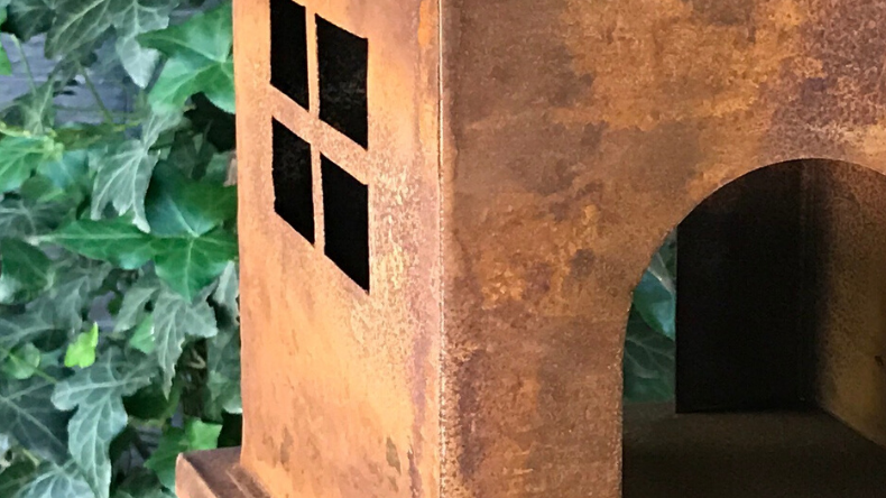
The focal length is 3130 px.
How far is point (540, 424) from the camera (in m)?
0.59
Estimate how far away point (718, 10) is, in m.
0.58
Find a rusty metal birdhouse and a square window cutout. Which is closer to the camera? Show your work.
Rusty metal birdhouse: pixel (711, 31), depth: about 58.4 cm
Square window cutout: pixel (347, 224), depth: about 66.4 cm
Comparison: 58.4 < 66.4
Closer to the camera: rusty metal birdhouse
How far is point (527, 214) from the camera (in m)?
0.58
